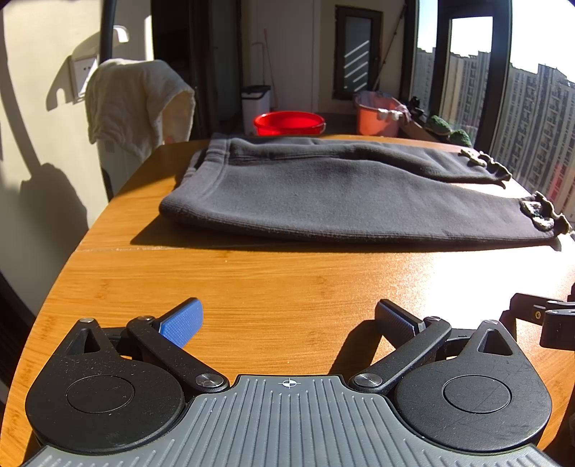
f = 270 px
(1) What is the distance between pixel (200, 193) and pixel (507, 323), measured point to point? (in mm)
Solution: 269 millimetres
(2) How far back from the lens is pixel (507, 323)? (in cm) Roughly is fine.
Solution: 14 centimetres
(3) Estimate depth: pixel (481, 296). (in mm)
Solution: 158 millimetres
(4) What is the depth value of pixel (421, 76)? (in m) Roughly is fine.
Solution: 1.80 metres
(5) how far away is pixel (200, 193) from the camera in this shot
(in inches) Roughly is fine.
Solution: 9 inches
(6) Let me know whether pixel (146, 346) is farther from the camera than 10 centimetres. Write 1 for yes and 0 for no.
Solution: 0
